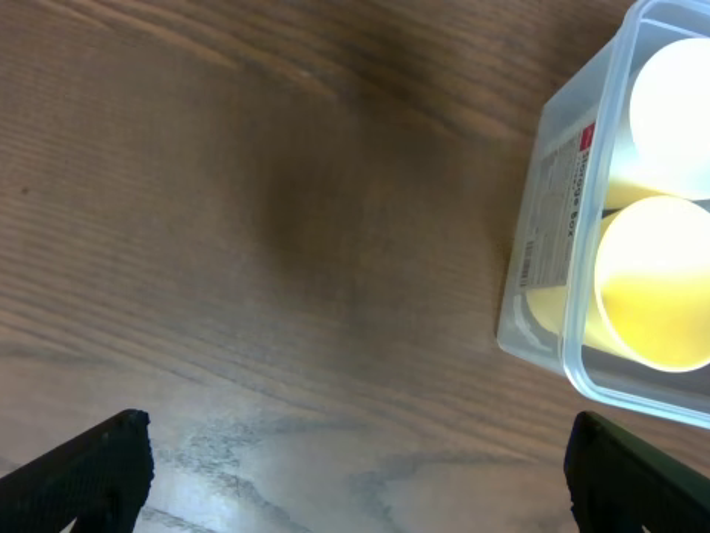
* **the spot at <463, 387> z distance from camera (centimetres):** 28.7
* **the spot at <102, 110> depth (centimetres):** 27.0
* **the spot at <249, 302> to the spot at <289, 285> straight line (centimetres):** 2.5
